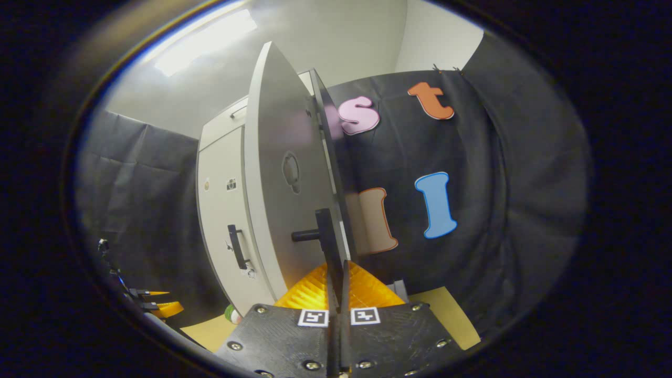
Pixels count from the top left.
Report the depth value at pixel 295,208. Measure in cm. Its depth is about 16.6 centimeters.
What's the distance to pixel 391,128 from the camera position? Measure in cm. Pixel 391,128 sits about 66.4 centimeters away.
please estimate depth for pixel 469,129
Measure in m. 0.533 meters.
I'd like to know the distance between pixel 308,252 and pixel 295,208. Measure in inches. 2.1 inches
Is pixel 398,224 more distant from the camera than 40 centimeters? yes
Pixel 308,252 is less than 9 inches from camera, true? yes
